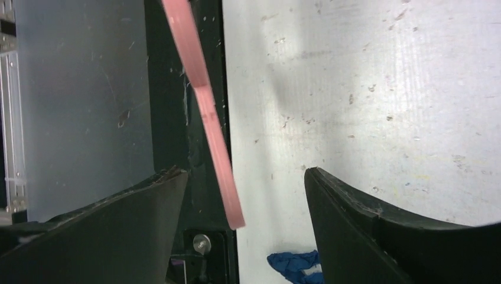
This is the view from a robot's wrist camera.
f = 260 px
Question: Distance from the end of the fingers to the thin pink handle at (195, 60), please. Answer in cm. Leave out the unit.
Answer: 6.7

